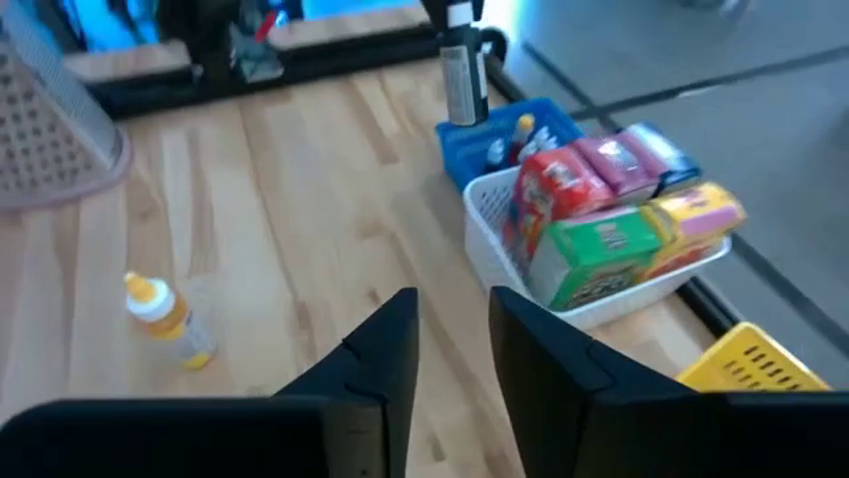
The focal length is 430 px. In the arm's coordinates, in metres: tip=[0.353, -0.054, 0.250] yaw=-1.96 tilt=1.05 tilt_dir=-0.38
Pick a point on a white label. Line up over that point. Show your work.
White label: at (455, 53)
Spot straight below the gripper: below the picture
Gap right in the picture ~ 0.014 m
Gap up in the picture ~ 0.272 m
Picture right, in the arm's axes = (cos(yaw), sin(yaw)) = (cos(-1.96), sin(-1.96)) = (-0.379, -0.925)
Picture up, in the arm's axes = (-sin(yaw), cos(yaw)) = (0.925, -0.379)
Move = gap right * picture right + gap up * picture up = 0.014 * (-0.379, -0.925) + 0.272 * (0.925, -0.379) = (0.246, -0.116) m
New position = tip + move = (0.353, -0.054) + (0.246, -0.116) = (0.599, -0.170) m
Length of the move = sqrt(0.246**2 + (-0.116)**2) = 0.272 m
Lined up before the move (within 0.02 m)? 0.272 >= 0.02, so no
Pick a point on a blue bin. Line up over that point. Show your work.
Blue bin: at (464, 141)
Spot straight below the gripper: below the picture
Gap right in the picture ~ 0.035 m
Gap up in the picture ~ 0.352 m
Picture right, in the arm's axes = (cos(yaw), sin(yaw)) = (cos(-1.96), sin(-1.96)) = (-0.379, -0.925)
Picture up, in the arm's axes = (-sin(yaw), cos(yaw)) = (0.925, -0.379)
Move = gap right * picture right + gap up * picture up = 0.035 * (-0.379, -0.925) + 0.352 * (0.925, -0.379) = (0.312, -0.166) m
New position = tip + move = (0.353, -0.054) + (0.312, -0.166) = (0.665, -0.220) m
Length of the move = sqrt(0.312**2 + (-0.166)**2) = 0.353 m
Lined up before the move (within 0.02 m)? 0.353 >= 0.02, so no
